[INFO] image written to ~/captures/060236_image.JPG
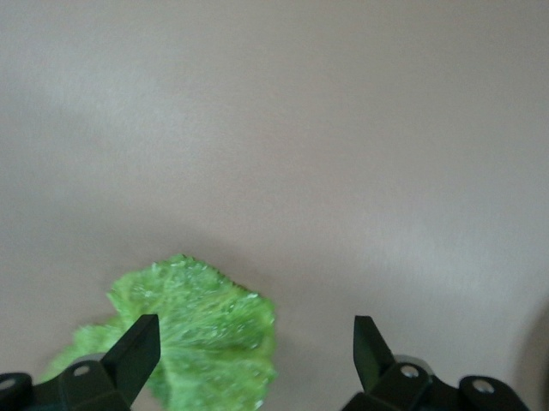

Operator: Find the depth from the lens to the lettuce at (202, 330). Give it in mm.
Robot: Approximately 231 mm.
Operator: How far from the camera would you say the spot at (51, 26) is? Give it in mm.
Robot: Approximately 225 mm.
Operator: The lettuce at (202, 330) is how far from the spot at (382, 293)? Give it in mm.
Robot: Approximately 138 mm.
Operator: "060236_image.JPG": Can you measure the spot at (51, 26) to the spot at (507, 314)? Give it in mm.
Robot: Approximately 407 mm.
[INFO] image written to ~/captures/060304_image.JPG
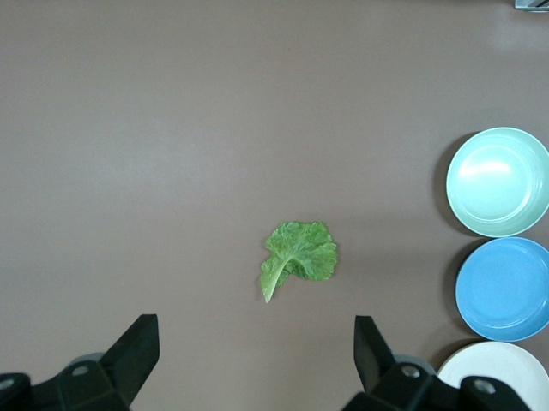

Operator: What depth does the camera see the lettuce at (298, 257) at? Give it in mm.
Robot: Approximately 603 mm.
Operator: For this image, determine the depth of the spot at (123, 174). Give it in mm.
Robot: Approximately 609 mm.
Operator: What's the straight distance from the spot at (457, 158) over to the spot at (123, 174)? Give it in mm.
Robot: Approximately 609 mm.
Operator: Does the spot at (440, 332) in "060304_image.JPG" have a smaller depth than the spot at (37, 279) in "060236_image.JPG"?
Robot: No.
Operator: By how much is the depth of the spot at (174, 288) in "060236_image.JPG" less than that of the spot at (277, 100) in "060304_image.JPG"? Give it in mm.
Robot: 370 mm.
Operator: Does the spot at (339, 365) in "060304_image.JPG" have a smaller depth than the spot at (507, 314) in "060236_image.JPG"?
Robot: No.
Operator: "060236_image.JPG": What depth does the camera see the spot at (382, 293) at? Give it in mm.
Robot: Approximately 260 mm.
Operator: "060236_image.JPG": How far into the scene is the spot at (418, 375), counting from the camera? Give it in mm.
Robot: Approximately 103 mm.
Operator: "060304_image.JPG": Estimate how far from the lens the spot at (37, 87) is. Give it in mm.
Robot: Approximately 596 mm.
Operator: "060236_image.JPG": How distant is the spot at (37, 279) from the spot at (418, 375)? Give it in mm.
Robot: Approximately 246 mm.
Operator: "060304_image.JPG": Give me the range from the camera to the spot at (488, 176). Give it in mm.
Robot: Approximately 610 mm.
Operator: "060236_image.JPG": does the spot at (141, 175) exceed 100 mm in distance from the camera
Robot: Yes.
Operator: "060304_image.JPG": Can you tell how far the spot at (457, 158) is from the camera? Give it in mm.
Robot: Approximately 599 mm.
